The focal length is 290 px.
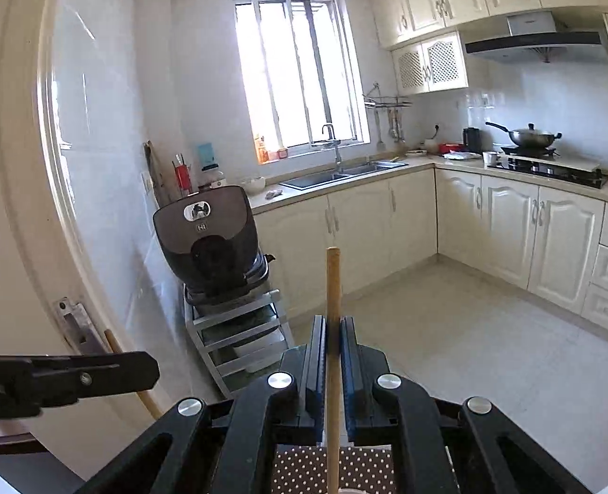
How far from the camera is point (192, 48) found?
1499 millimetres

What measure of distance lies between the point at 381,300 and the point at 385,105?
1594 millimetres

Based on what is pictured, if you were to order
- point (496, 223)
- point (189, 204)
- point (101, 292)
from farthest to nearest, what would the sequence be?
point (496, 223)
point (189, 204)
point (101, 292)

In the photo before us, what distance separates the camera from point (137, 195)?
875 millimetres

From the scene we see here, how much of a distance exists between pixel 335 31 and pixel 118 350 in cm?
256.0

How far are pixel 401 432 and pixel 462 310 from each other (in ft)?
5.706

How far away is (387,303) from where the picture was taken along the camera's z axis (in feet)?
5.773

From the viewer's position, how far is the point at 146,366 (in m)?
0.117

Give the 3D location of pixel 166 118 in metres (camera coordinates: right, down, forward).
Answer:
(-0.879, -0.804, 1.559)

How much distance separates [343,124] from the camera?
220.5 cm

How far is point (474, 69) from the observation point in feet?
5.003

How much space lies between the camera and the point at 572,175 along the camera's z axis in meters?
1.002

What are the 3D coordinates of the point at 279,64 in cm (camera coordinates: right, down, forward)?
(-21.3, -136.6, 186.5)

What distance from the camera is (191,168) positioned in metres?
1.719

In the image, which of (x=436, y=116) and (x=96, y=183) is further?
(x=436, y=116)

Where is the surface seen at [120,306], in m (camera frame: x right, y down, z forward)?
(-0.309, 0.095, 0.407)

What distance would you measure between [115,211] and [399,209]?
164.8cm

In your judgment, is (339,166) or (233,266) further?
(339,166)

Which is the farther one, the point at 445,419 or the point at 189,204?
the point at 189,204

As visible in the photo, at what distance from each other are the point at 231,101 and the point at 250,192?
2.108 feet

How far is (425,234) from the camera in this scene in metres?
1.973

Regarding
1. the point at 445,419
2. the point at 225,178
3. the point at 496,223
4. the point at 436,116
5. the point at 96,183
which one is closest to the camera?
the point at 445,419

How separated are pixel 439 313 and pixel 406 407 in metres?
1.694
